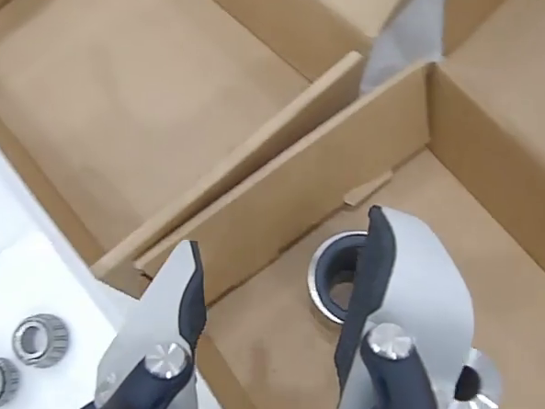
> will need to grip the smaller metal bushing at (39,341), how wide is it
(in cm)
Around 3.9 cm, I'd say.
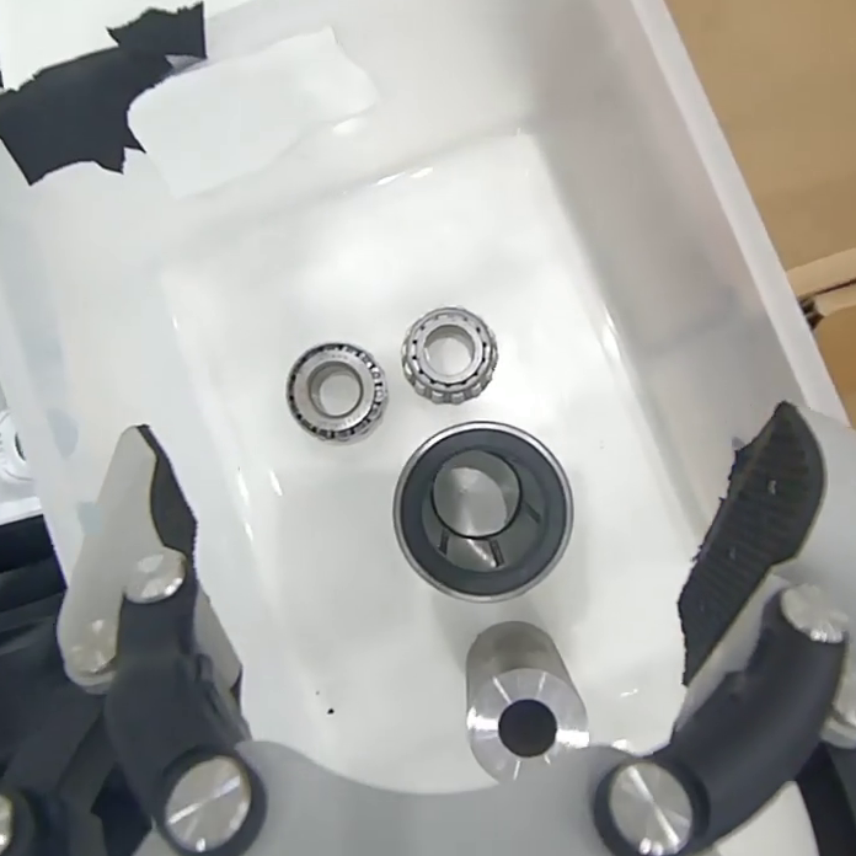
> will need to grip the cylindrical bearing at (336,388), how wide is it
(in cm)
Around 3.8 cm, I'd say.
